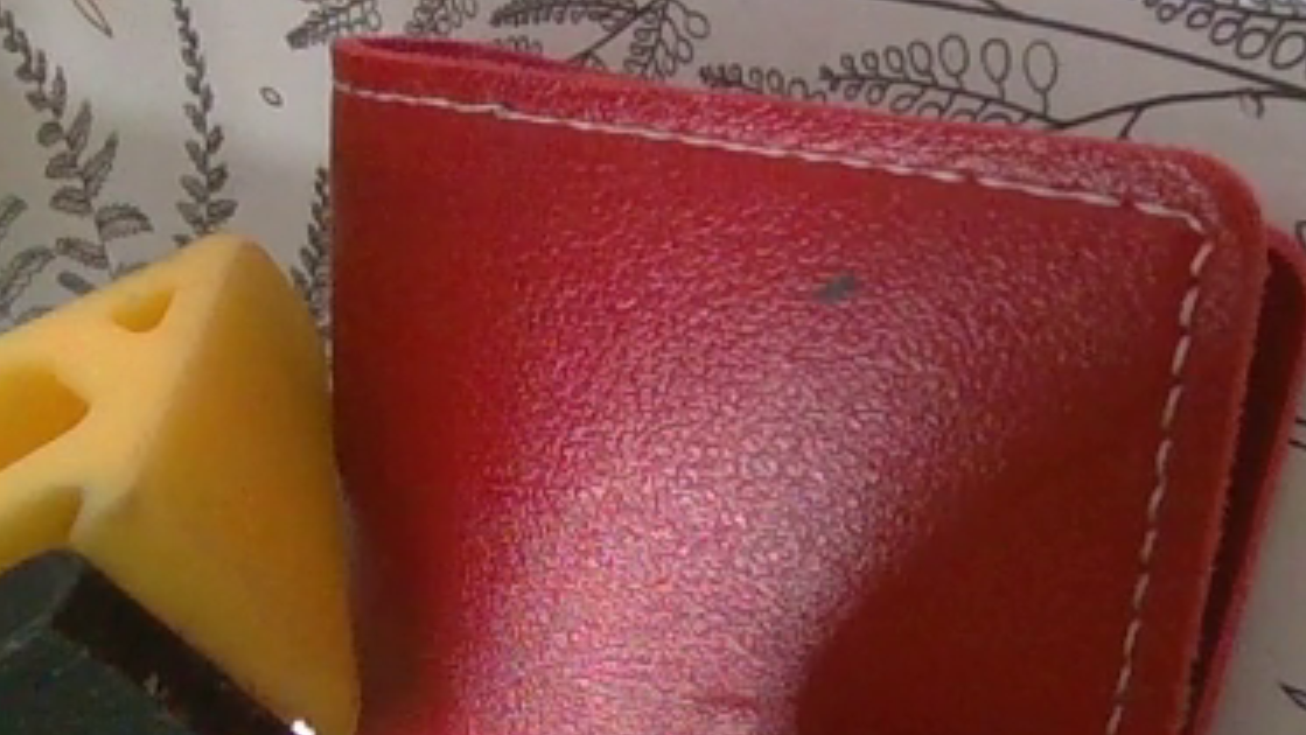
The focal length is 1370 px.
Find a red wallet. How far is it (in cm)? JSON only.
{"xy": [824, 442], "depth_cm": 8.6}
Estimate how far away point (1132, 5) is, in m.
0.086
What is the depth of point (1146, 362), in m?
0.076
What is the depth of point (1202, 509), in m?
0.078
